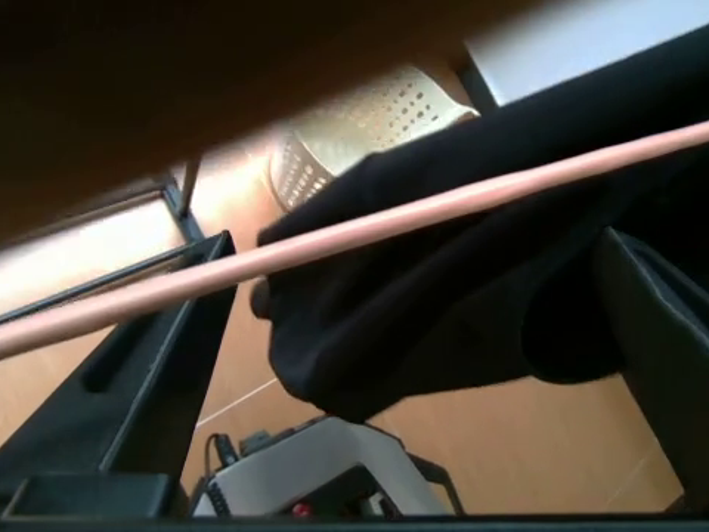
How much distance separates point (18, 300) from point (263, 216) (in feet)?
1.747

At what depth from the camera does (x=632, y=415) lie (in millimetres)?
1510

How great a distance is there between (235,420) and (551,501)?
0.908 m

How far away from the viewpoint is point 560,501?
4.316 ft

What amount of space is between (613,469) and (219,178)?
1421 mm

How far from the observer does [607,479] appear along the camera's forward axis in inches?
54.99

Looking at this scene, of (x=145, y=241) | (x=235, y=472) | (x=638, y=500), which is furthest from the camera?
(x=638, y=500)

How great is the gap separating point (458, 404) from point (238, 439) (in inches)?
23.30

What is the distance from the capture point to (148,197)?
113.0cm

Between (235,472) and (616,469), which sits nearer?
(235,472)

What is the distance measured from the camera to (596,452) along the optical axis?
1.413 m

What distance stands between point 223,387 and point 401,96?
2.639ft

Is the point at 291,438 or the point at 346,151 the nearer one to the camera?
the point at 291,438

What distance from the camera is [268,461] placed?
2.745 feet

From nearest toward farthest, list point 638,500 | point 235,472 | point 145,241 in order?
point 235,472 → point 145,241 → point 638,500

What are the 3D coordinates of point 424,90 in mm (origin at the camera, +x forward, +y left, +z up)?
(1139, -169, 418)

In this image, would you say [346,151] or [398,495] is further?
[346,151]

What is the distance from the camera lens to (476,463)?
1263mm

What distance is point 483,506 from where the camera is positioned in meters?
1.235

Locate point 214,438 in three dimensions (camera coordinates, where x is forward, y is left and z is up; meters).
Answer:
(1.003, 0.285, -0.354)

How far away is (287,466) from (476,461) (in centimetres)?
64.2

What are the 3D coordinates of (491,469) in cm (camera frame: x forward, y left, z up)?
(127.4, -37.0, -55.0)

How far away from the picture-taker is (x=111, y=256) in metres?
1.057
